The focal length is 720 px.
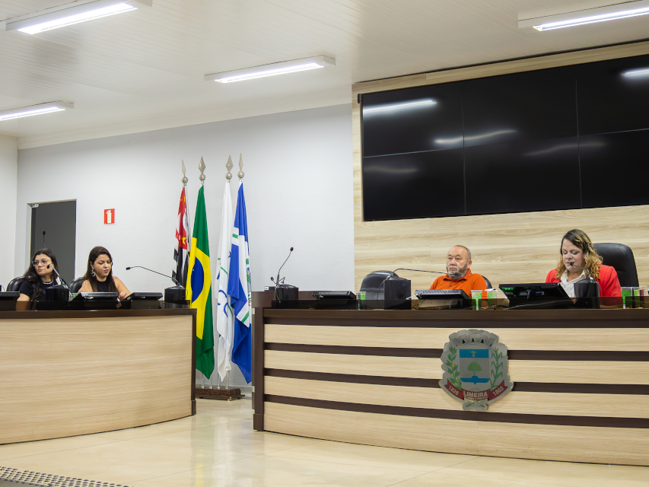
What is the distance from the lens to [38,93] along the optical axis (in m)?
7.36

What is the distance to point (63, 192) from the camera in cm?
915

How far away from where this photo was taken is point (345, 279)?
7.16 metres

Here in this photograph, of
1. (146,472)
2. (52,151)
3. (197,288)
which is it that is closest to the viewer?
(146,472)

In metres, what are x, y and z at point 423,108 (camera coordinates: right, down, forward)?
(0.90, -1.24, 6.64)

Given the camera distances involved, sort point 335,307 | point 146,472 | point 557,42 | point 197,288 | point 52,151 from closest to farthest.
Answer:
point 146,472 < point 335,307 < point 557,42 < point 197,288 < point 52,151

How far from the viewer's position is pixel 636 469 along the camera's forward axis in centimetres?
364

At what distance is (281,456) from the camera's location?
4103mm

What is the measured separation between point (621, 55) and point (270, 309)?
11.5 feet

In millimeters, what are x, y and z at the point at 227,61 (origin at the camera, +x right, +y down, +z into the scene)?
(-853, -1608, 6382)

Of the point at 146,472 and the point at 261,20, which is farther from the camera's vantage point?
the point at 261,20

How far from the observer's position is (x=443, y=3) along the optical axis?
510 centimetres

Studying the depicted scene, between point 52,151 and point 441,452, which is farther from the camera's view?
point 52,151

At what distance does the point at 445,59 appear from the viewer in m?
6.32

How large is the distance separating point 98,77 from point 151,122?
5.41 feet

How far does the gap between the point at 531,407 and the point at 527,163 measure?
281 cm

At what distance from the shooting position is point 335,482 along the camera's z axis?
139 inches

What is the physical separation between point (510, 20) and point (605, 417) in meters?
3.04

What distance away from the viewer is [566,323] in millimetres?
3892

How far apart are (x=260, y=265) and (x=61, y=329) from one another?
10.4 ft

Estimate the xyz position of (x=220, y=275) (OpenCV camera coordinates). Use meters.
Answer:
(-1.05, 0.32, 7.25)

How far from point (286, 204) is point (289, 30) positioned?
237 centimetres
